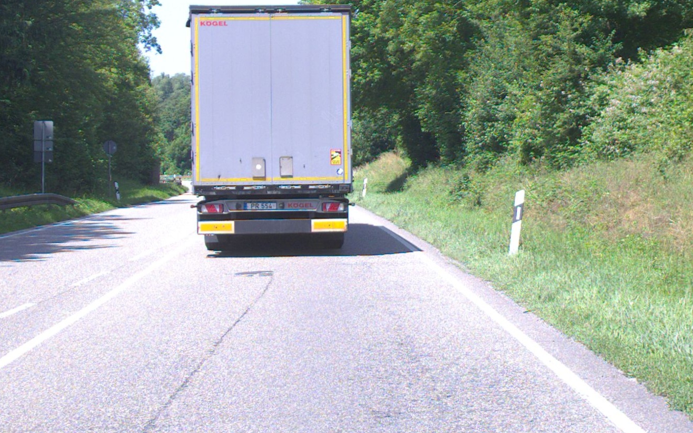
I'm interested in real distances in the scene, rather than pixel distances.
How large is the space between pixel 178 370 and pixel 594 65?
34.4 metres

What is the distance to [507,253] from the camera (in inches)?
1040

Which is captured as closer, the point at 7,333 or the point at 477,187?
the point at 7,333

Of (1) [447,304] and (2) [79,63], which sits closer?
(1) [447,304]

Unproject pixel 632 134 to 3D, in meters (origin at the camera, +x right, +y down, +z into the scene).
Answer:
(6.44, -1.84, 40.68)

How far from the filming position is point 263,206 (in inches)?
1103

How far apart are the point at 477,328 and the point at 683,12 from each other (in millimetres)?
32069

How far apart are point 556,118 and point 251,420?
146 feet

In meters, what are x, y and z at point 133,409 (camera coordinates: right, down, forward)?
(-1.31, 1.18, 11.15)

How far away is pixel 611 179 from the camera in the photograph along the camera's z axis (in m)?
35.9

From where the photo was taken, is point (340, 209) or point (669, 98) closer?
point (340, 209)

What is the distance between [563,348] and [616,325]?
4.89ft

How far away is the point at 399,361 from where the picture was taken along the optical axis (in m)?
13.8

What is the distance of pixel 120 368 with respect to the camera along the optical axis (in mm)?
13192

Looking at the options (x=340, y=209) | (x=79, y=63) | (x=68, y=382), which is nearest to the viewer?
(x=68, y=382)

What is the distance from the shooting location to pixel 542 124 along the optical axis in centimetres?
5489

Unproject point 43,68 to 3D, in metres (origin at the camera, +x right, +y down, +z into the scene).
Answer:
(-11.20, -5.43, 66.63)

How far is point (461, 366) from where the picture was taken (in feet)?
44.4

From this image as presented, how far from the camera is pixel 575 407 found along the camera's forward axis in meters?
11.3

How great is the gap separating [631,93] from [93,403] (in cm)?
3238

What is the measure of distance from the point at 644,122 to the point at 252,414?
30.7 meters

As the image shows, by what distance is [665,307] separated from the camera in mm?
16621

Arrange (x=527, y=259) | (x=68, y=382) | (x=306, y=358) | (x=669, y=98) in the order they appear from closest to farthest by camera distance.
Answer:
(x=68, y=382)
(x=306, y=358)
(x=527, y=259)
(x=669, y=98)
